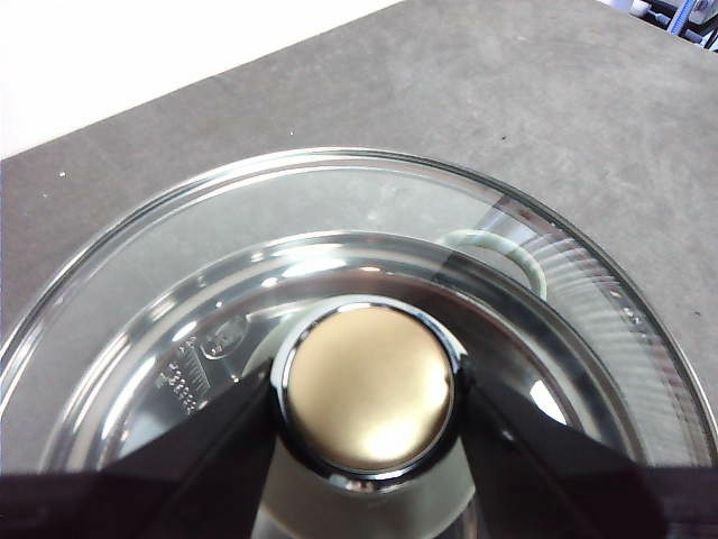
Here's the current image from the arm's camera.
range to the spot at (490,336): 180 millimetres.
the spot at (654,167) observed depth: 533 millimetres.
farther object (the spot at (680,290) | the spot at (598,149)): The spot at (598,149).
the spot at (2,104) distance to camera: 455 millimetres.
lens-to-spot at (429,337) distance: 116 millimetres.
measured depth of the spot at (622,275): 182 millimetres.
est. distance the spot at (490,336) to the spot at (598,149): 447 millimetres.
